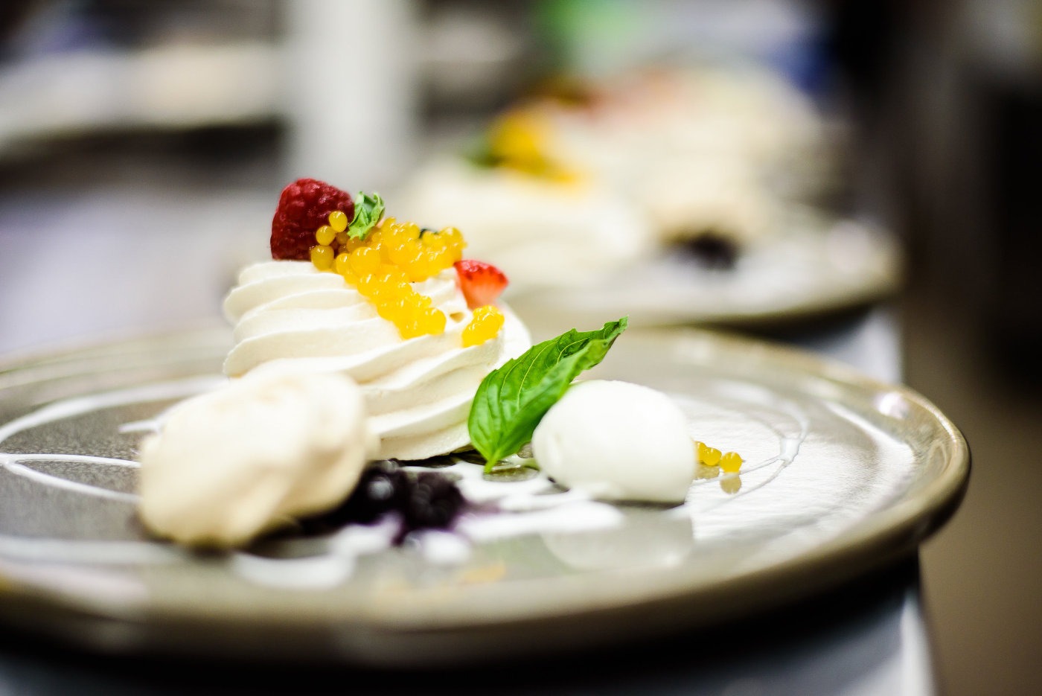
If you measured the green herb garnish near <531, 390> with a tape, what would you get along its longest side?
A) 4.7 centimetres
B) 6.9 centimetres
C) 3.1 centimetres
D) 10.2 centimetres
A
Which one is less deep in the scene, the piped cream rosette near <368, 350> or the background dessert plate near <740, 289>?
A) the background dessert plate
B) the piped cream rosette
B
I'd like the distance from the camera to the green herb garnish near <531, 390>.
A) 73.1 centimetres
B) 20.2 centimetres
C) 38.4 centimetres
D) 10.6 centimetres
C
